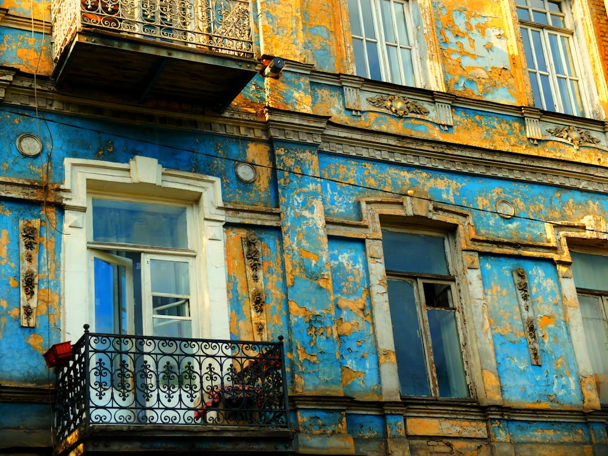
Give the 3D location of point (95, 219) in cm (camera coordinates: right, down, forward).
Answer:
(-201, -8, 990)

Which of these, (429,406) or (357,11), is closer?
(429,406)

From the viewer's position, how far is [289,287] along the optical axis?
10.2 meters

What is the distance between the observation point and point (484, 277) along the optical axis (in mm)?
11383

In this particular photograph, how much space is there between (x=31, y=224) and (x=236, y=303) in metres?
2.07

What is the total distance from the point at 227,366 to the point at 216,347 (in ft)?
0.91

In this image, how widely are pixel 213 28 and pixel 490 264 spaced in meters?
4.02

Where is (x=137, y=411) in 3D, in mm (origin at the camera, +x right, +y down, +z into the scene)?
(-1477, 1622, 9062)

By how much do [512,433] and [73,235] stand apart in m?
4.91

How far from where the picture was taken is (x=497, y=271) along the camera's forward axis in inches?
452

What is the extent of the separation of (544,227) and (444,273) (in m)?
1.49

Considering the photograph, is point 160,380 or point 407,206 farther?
point 407,206

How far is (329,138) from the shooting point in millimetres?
11234

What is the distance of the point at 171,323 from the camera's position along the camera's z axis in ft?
32.1

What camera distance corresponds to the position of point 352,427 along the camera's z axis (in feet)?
32.4

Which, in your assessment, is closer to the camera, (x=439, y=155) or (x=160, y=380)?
(x=160, y=380)

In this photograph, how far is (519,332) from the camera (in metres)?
11.2

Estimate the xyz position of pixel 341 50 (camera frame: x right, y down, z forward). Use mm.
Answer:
(435, -2060, 11906)

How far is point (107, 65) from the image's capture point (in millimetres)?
9789

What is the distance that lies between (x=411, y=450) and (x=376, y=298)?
5.19 feet

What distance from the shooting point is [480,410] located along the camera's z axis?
10609 millimetres
